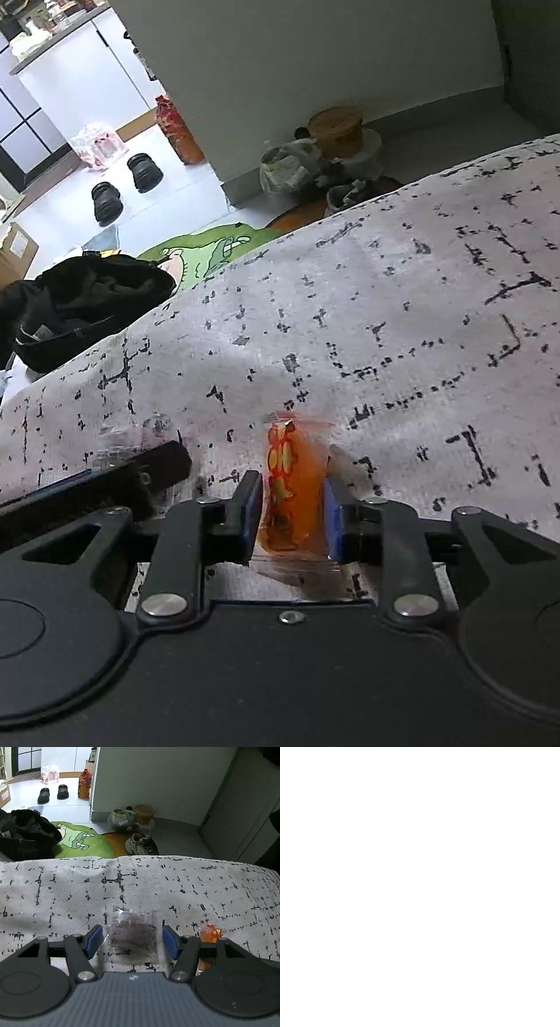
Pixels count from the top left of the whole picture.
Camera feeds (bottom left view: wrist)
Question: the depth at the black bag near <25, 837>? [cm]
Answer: Around 59.4 centimetres.

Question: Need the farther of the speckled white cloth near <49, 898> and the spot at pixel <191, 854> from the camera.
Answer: It would be the spot at pixel <191, 854>.

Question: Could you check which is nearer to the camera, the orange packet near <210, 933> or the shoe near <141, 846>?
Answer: Looks like the orange packet.

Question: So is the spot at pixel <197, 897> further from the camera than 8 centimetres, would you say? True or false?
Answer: True

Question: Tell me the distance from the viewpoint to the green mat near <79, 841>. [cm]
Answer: I'd say 86.6 centimetres.

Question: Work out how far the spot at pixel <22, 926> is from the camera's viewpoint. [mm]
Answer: About 129 millimetres from the camera.

